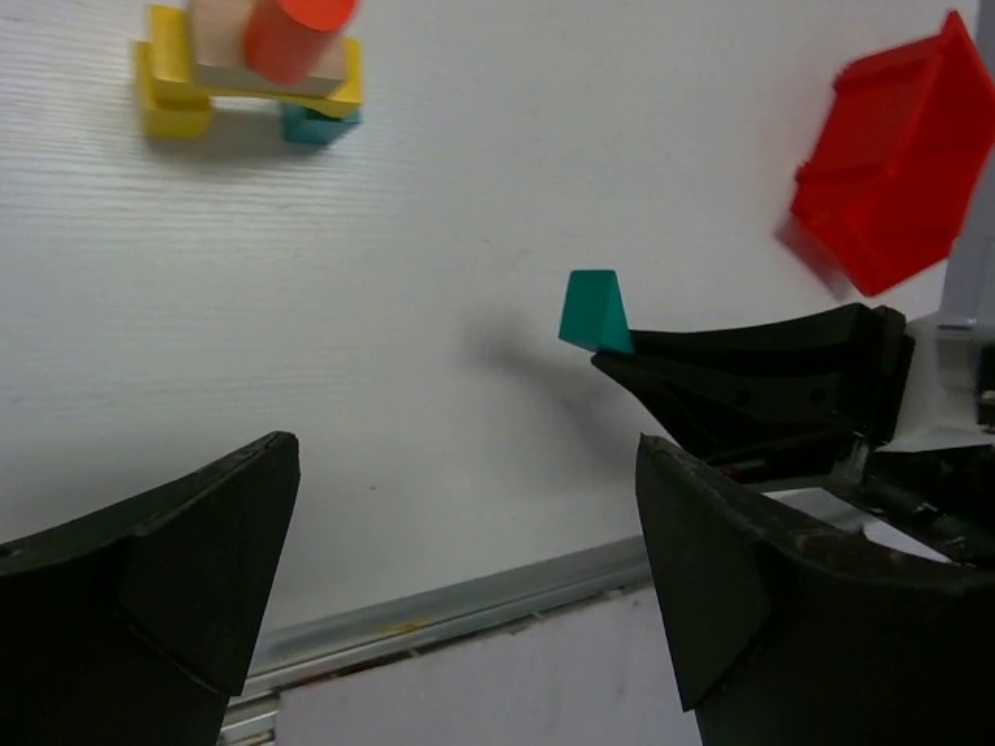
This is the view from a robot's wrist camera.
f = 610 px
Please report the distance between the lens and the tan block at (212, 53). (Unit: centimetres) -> I'd say 19.4 cm.
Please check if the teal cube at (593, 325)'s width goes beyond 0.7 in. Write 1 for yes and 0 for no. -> 1
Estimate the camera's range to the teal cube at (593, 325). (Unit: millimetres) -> That's 296 mm.
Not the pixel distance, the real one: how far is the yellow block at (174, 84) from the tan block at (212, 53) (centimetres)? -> About 3.0 cm apart.
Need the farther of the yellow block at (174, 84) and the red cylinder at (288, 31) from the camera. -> Probably the yellow block.
